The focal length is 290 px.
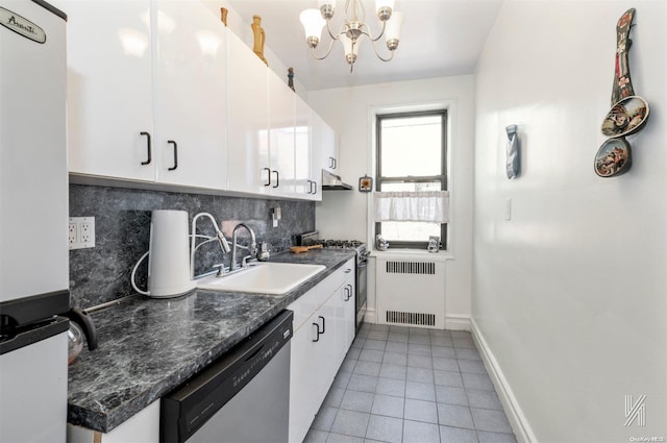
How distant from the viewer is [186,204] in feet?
5.13

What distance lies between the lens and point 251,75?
5.32 feet

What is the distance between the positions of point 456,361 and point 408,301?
2.72 feet

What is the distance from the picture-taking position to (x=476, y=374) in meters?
2.27

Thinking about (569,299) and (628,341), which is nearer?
(628,341)

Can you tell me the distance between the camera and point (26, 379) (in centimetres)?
44

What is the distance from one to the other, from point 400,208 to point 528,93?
187 cm

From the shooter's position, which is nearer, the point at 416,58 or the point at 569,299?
the point at 569,299

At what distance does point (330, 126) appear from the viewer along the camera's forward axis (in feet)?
11.3

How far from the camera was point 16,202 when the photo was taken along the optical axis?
1.43ft

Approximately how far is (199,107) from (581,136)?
1.47 metres

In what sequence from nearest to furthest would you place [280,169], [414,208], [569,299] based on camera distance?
[569,299] → [280,169] → [414,208]

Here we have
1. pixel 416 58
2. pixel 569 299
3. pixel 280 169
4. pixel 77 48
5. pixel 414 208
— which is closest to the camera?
pixel 77 48

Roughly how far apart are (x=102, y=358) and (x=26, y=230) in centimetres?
45

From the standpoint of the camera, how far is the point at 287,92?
82.2 inches

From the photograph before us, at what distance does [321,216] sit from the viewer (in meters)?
3.55

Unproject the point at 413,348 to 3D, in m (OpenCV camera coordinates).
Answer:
(0.74, 1.18, 2.71)

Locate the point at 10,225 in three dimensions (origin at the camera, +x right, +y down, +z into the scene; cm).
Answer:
(-47, 1, 43)

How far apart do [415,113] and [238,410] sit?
335 cm

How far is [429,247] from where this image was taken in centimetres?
328

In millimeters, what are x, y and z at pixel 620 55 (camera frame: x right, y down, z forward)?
(797, -460, 812)

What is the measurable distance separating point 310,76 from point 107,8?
2500mm

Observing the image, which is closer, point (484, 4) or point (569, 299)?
point (569, 299)
